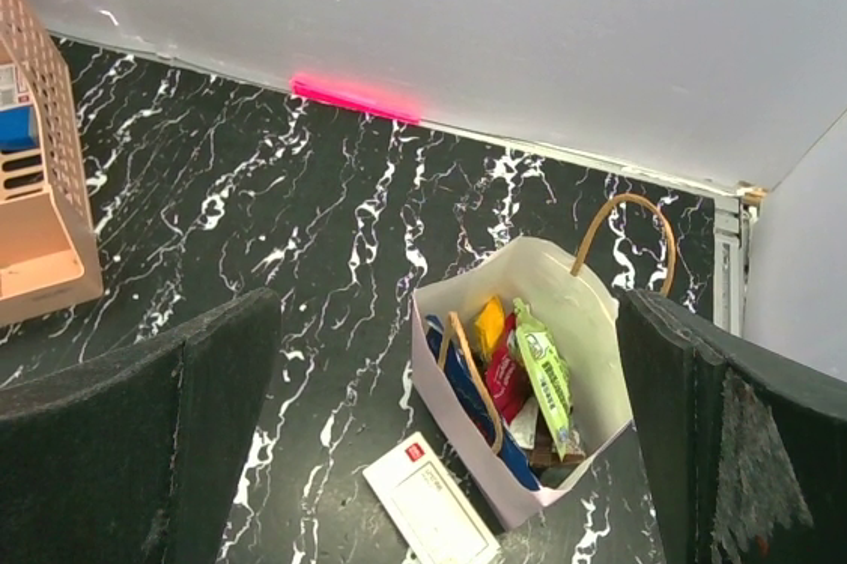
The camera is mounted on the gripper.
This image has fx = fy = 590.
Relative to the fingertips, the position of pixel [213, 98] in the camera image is higher.
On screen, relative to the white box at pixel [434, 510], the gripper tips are higher.
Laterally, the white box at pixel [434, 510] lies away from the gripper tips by 29 millimeters to the left.
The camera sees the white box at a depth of 457 millimeters.
